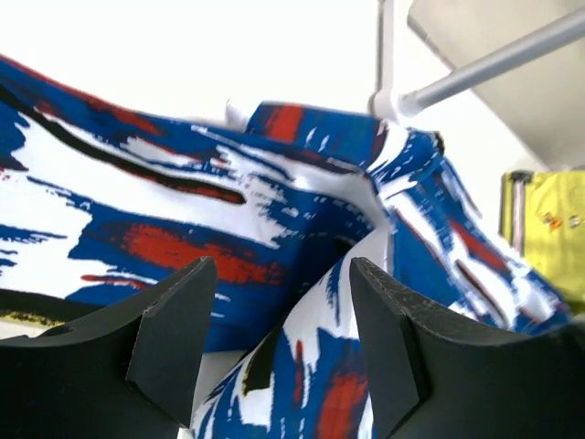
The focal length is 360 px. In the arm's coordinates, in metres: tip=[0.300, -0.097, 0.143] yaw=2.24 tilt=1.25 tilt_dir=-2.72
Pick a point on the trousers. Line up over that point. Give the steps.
Trousers: at (311, 357)
Going straight down, the gripper lands at: (176, 289)
Offset right in the picture ≈ 0.059 m
Offset up in the picture ≈ -0.043 m
Picture right, in the arm's axes = (cos(yaw), sin(yaw)) = (cos(2.24), sin(2.24)) = (-0.620, 0.784)
Picture up, in the arm's axes = (-sin(yaw), cos(yaw)) = (-0.784, -0.620)
Move = offset right × picture right + offset up × picture up = 0.059 × (-0.620, 0.784) + (-0.043) × (-0.784, -0.620) = (-0.003, 0.073) m
Target = tip + move = (0.300, -0.097) + (-0.003, 0.073) = (0.297, -0.024) m
Distance to move = √((-0.003)² + 0.073²) = 0.073 m
Lined up already (within 0.02 m)? 0.073 ≥ 0.02, so no
